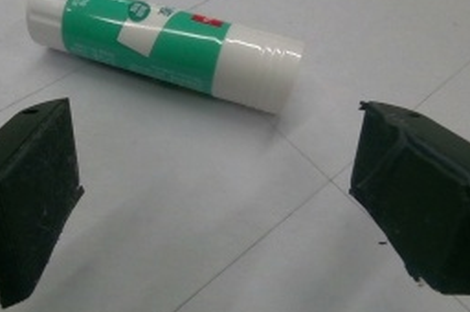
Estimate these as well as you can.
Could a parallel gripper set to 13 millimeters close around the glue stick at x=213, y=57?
no
